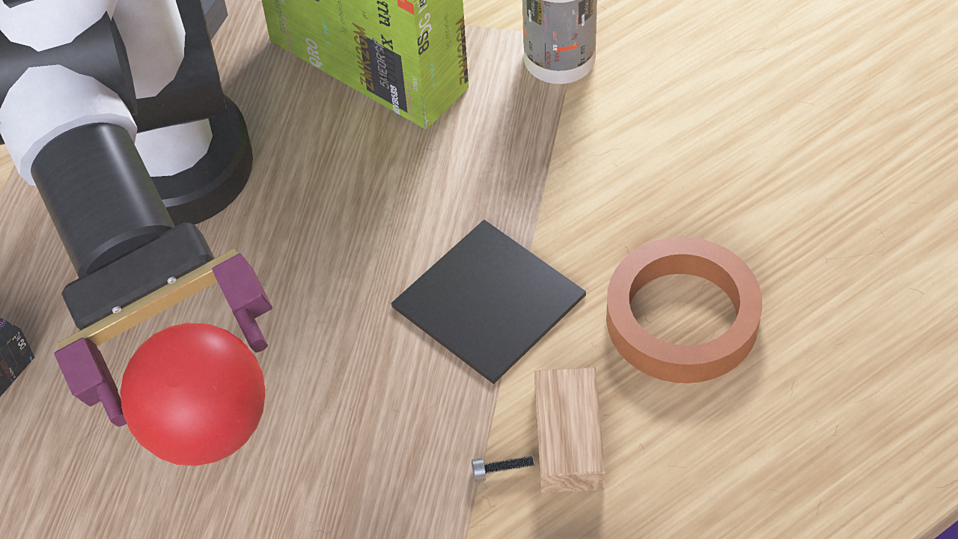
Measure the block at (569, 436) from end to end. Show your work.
True size ~ 8.3 cm
Edges: (566, 369), (573, 491)
Size in pixels = sqrt((573 - 566)**2 + (491 - 369)**2) = 122 px
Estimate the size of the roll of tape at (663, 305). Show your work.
True size ~ 10.5 cm
Edges: (607, 296), (759, 323)
Size in pixels = sqrt((759 - 607)**2 + (323 - 296)**2) = 154 px
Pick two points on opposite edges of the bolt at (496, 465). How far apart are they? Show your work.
True size ~ 4.1 cm
Edges: (472, 470), (533, 460)
Size in pixels = sqrt((533 - 472)**2 + (470 - 460)**2) = 62 px
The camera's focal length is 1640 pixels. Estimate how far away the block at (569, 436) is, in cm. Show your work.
Depth = focal length * true size / size in pixels = 1640 * 8.3 / 122 = 111.6 cm
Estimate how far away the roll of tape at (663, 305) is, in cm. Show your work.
Depth = focal length * true size / size in pixels = 1640 * 10.5 / 154 = 111.8 cm
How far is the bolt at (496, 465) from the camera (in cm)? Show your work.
Depth = focal length * true size / size in pixels = 1640 * 4.1 / 62 = 108.5 cm
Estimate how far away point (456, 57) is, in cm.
123.4
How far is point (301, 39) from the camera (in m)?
1.278
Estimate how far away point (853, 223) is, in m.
1.187
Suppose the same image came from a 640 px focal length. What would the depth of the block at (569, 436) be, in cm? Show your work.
Depth = focal length * true size / size in pixels = 640 * 8.3 / 122 = 43.5 cm
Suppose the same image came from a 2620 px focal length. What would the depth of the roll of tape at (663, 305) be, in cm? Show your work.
Depth = focal length * true size / size in pixels = 2620 * 10.5 / 154 = 178.6 cm
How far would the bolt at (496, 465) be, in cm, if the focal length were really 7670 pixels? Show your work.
Depth = focal length * true size / size in pixels = 7670 * 4.1 / 62 = 507.2 cm
